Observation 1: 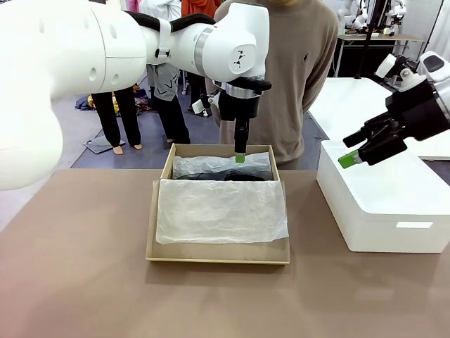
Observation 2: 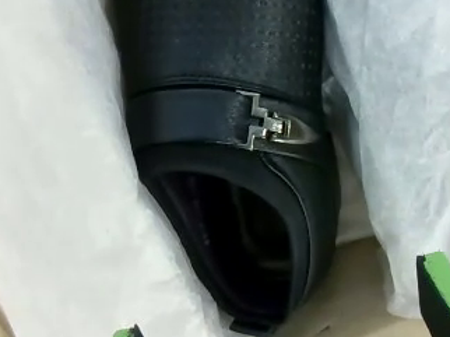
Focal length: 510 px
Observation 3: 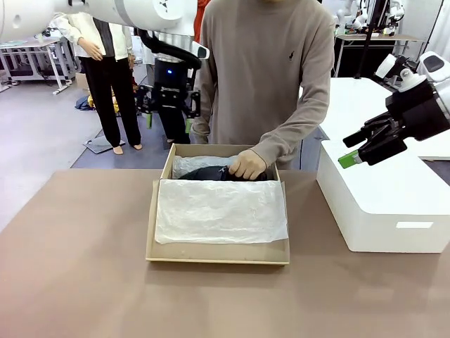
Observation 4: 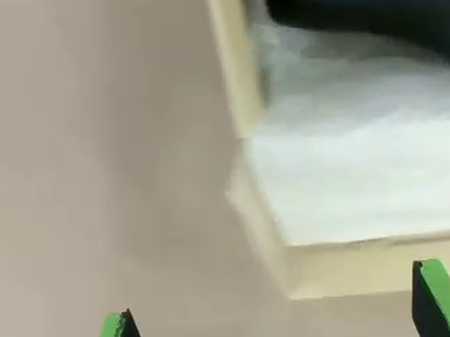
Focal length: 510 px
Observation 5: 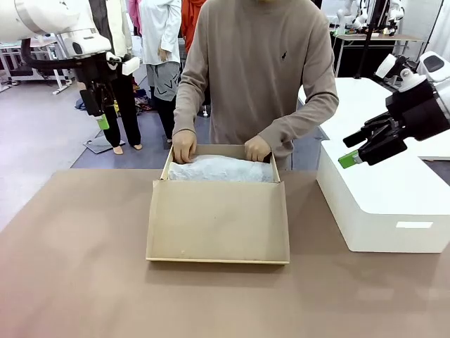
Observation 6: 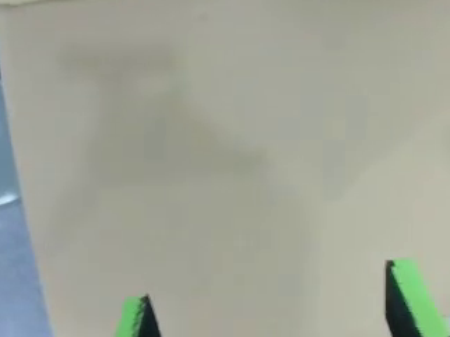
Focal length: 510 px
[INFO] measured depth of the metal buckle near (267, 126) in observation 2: 0.206 m.
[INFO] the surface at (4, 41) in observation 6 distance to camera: 0.362 m.
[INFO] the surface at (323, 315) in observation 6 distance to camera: 0.432 m.
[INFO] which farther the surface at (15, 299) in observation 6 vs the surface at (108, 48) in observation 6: The surface at (15, 299) in observation 6.
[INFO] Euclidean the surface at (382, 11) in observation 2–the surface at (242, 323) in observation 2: 0.160 m.
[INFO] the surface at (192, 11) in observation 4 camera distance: 0.370 m.
